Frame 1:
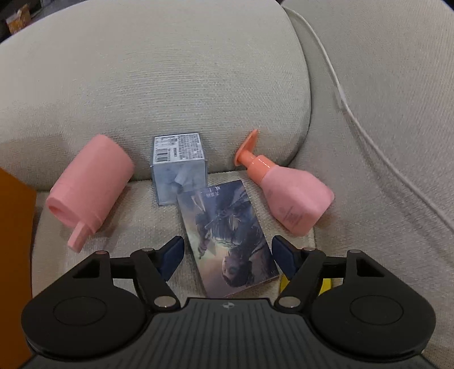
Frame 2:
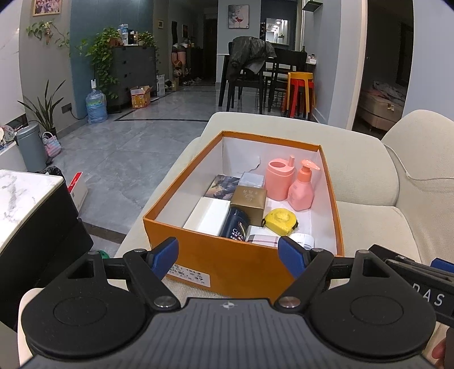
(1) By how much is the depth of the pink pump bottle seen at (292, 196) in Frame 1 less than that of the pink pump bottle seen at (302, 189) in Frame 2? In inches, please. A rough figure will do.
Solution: 8 inches
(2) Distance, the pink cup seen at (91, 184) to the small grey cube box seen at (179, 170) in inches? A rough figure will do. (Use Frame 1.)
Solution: 3 inches
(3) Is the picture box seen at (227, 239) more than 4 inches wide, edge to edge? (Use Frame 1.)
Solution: no
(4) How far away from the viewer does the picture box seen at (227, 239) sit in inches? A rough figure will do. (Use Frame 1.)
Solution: 6 inches
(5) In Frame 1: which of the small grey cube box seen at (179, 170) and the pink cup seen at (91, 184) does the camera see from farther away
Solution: the small grey cube box
